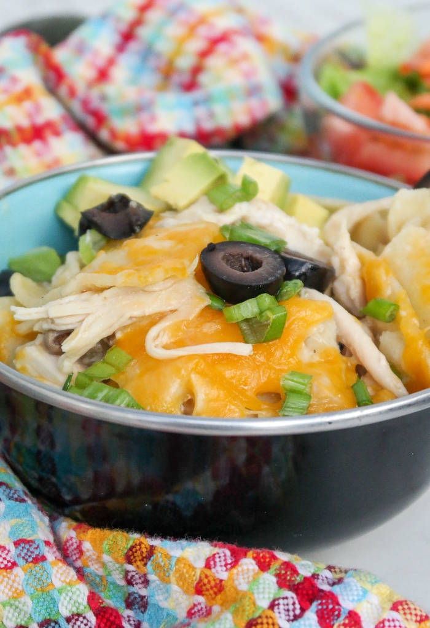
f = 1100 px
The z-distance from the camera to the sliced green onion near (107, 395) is 277 millimeters.
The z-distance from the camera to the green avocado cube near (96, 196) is 365 millimeters.
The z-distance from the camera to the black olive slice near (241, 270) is 298 millimeters.
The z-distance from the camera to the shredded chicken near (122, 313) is 295 millimeters.
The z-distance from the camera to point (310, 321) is 294 millimeters.
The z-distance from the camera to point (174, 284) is 299 millimeters.
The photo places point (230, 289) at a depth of 290 millimeters.
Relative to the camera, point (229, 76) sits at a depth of 472 millimeters.
